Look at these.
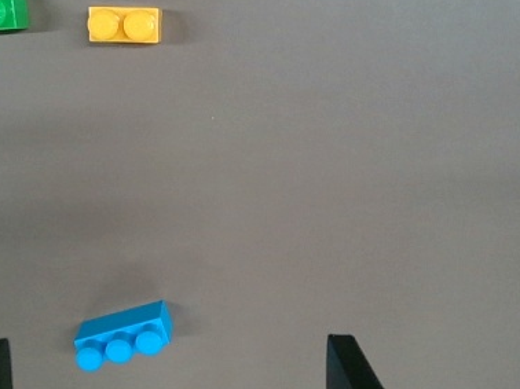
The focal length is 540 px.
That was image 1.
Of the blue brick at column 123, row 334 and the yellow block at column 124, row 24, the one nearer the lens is the yellow block.
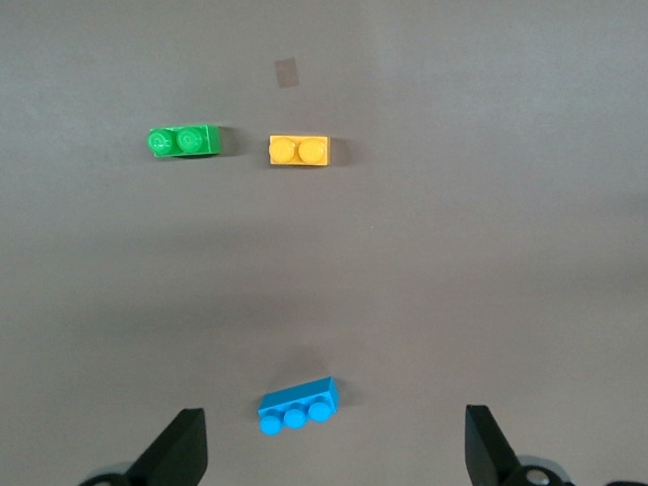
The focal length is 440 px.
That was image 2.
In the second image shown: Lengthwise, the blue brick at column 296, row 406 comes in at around 0.10 m.
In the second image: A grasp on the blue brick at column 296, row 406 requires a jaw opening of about 0.05 m.
